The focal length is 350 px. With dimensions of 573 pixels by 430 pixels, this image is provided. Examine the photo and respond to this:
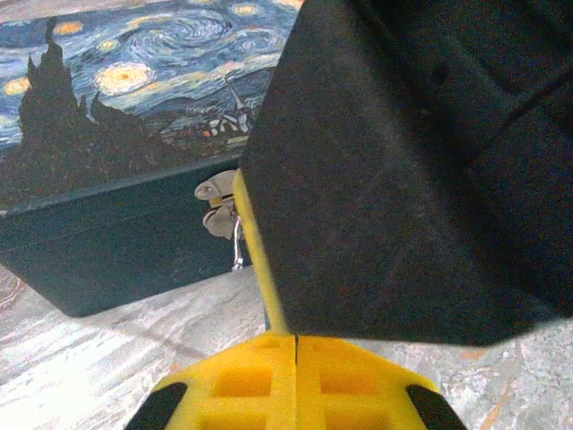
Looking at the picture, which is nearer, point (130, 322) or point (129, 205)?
point (129, 205)

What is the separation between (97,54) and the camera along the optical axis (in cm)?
15.4

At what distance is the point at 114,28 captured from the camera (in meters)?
0.169

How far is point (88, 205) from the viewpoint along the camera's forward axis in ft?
0.350

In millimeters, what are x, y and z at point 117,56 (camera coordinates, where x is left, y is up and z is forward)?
(73, 69, 153)

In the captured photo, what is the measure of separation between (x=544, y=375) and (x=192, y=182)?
0.528 ft

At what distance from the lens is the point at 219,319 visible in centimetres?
15.7

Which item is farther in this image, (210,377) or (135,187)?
(135,187)

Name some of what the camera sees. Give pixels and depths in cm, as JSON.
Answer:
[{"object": "small silver padlock", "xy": [216, 220], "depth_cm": 13.6}]

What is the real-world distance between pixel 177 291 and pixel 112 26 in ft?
0.437

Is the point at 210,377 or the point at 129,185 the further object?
the point at 129,185

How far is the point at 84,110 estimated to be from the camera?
0.128 m

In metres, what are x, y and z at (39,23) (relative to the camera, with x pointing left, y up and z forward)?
(0.119, 0.093, 0.169)

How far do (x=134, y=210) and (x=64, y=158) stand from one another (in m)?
0.028

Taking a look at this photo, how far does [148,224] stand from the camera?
12.3 centimetres

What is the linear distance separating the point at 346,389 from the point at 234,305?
0.096 metres

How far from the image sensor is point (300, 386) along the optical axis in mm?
63

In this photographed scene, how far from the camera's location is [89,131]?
121mm
